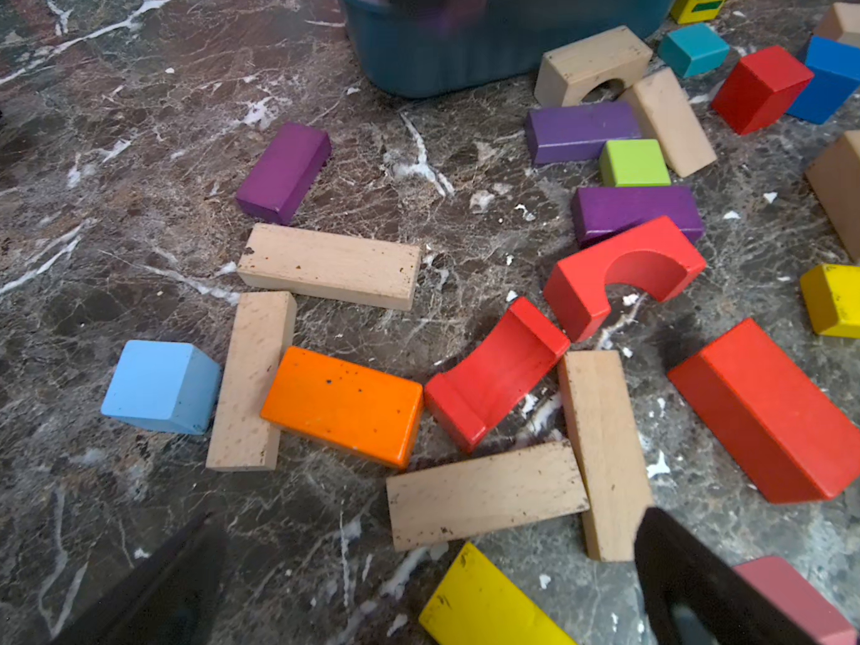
> Once the photo is flipped left to right, which side of the frame holds the purple bar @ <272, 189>, left or right?
right
> A crop window is centered on the orange block @ <335, 401>. To re-center it on the light blue cube @ <164, 388>, which way should it slide, left or right?
left
> If the photo is trimmed a little at a time from the bottom, which of the orange block @ <335, 401> or the purple bar gets cut off first?
the orange block
> Were the wrist camera rolled upside down about its lens axis, would the light blue cube @ <164, 388> show up to the right or left of the orange block @ <335, 401>?
right
> For 'the gripper does not have the purple bar on its ___ side' to be accurate in the camera view, which word goes in the blank, right or left?
right
